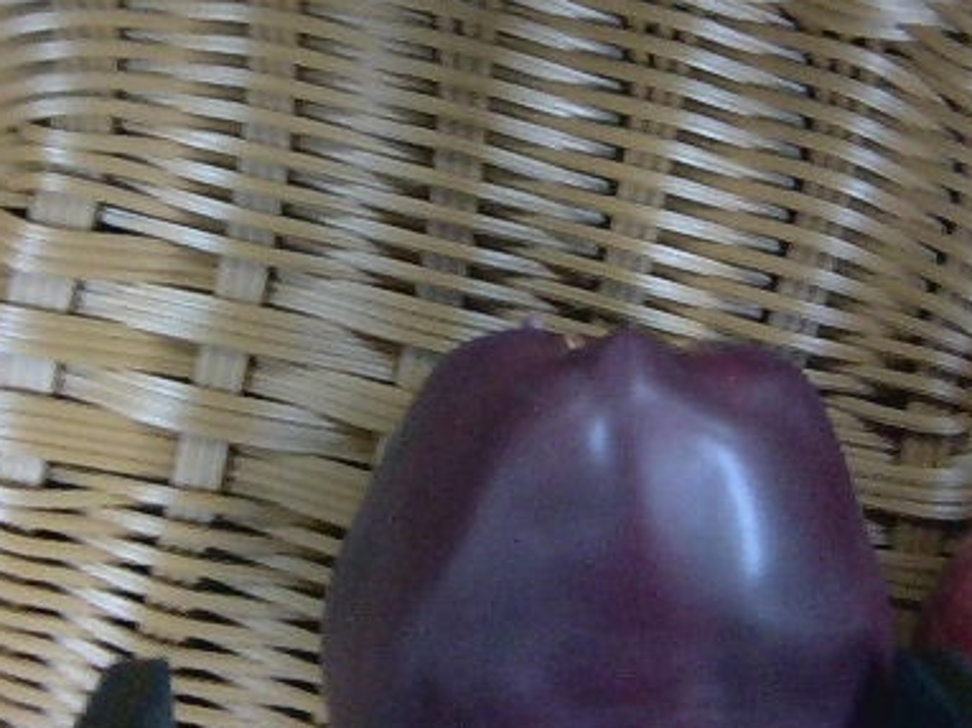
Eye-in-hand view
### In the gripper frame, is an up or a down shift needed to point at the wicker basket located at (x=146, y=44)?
up

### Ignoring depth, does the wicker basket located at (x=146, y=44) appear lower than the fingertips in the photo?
no

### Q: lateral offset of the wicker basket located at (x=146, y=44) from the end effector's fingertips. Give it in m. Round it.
0.06 m to the left

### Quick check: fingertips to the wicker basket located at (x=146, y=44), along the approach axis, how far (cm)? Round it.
5 cm

